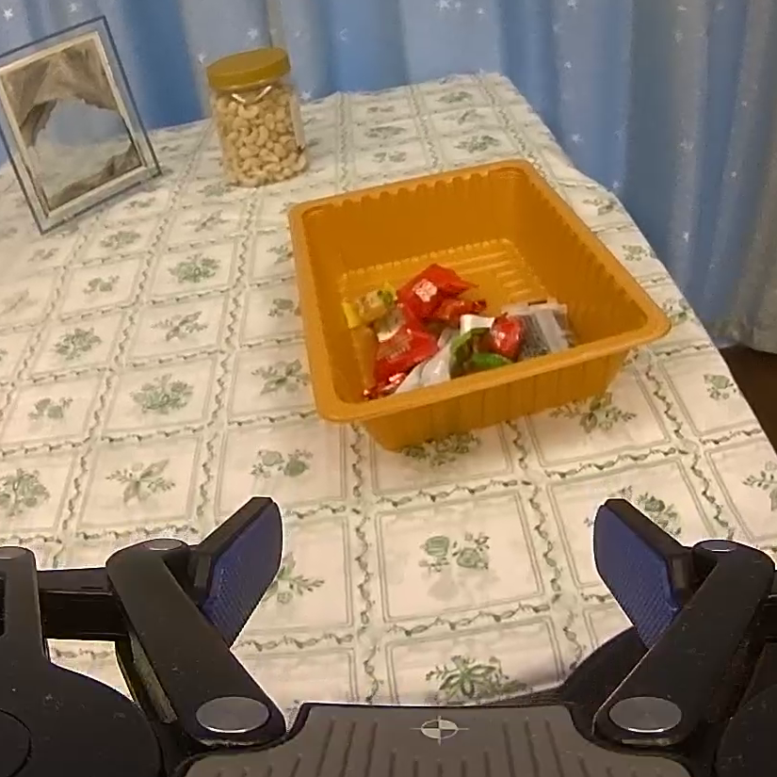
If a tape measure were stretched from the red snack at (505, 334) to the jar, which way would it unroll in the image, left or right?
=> Left.
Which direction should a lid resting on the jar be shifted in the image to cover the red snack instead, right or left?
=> Right.
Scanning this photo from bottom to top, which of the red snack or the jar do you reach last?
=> The jar.
